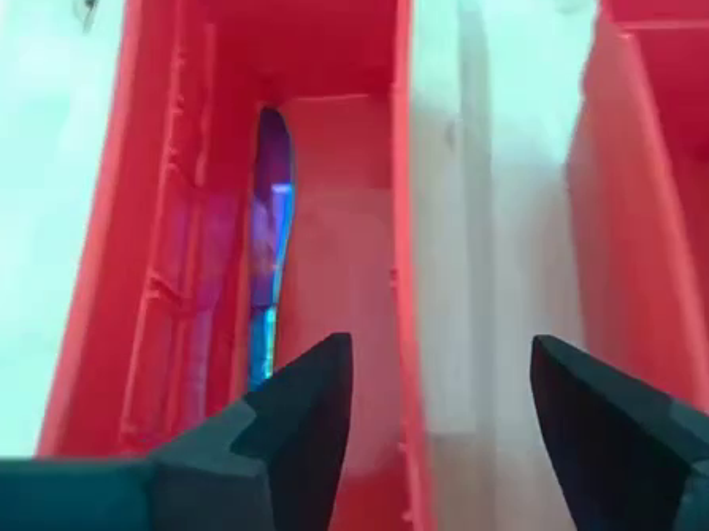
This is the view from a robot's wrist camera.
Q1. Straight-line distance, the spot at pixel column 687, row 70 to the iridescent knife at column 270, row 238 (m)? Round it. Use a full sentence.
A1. Going straight from the spot at pixel column 687, row 70 to the iridescent knife at column 270, row 238 covers 0.19 metres.

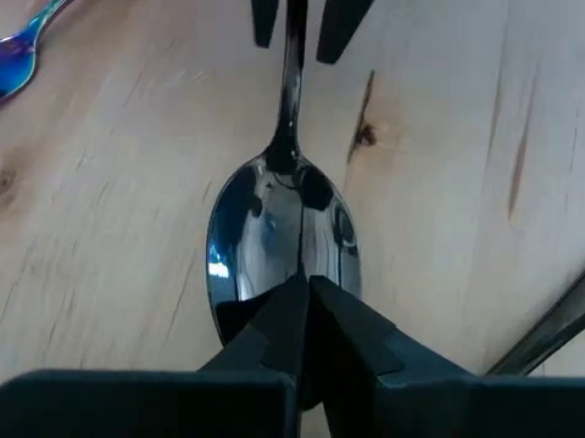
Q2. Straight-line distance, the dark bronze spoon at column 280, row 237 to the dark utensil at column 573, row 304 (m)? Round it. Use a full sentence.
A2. Going straight from the dark bronze spoon at column 280, row 237 to the dark utensil at column 573, row 304 covers 0.09 metres.

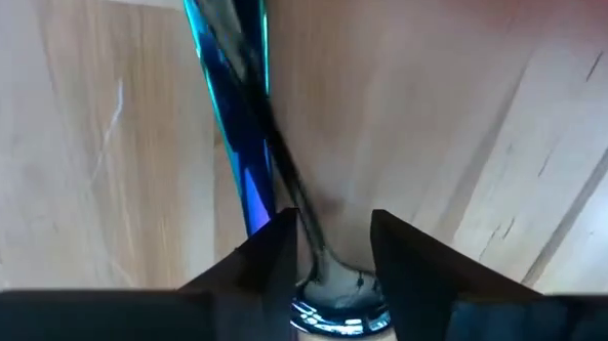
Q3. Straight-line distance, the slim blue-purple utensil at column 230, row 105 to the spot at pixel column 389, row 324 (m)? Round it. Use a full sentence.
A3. Going straight from the slim blue-purple utensil at column 230, row 105 to the spot at pixel column 389, row 324 covers 0.11 metres.

